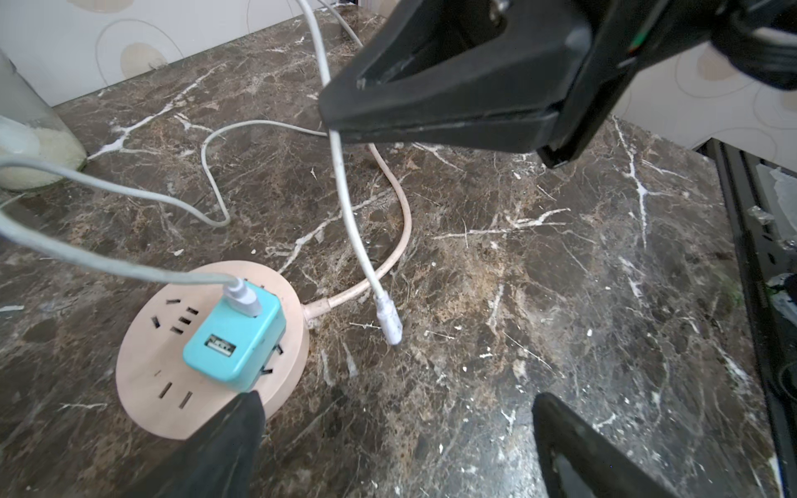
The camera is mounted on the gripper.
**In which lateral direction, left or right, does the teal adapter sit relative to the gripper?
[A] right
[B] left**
[B]

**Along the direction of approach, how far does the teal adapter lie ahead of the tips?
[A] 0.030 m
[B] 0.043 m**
[A]

